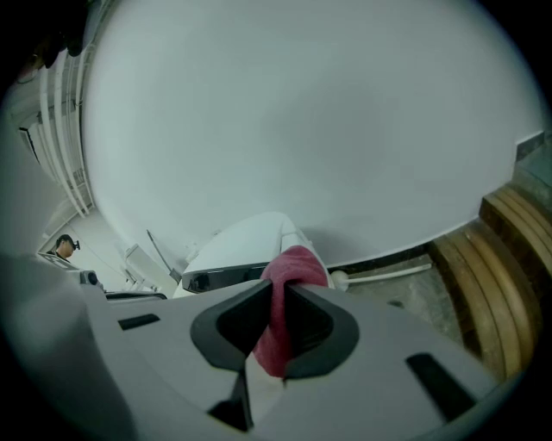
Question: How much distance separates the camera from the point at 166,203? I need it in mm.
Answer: 602 mm.

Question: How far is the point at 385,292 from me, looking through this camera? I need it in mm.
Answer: 403 mm.

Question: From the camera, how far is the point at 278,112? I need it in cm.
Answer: 28.1 cm.

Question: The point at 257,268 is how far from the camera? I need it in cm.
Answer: 18.1 cm.

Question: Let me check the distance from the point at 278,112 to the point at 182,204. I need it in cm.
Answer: 59.7 cm.

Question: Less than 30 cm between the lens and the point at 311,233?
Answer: No.

